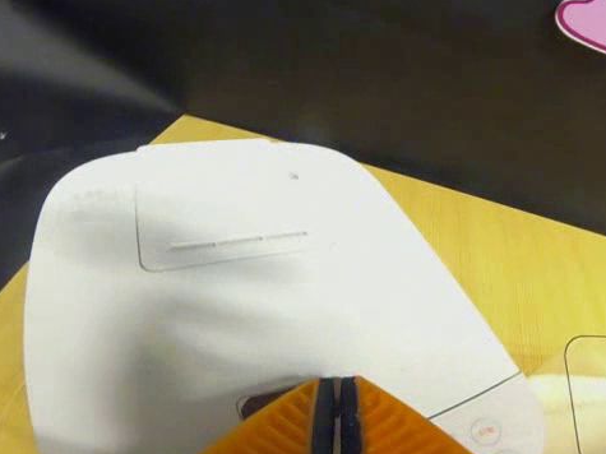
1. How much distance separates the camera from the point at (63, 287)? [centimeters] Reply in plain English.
I'd say 18 cm.
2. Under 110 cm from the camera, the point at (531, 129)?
yes
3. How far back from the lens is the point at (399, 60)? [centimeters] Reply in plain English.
Estimated at 42 cm.
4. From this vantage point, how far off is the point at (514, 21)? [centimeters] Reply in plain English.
Approximately 33 cm.
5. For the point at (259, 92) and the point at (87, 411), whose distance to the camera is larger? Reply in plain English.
Looks like the point at (259, 92).
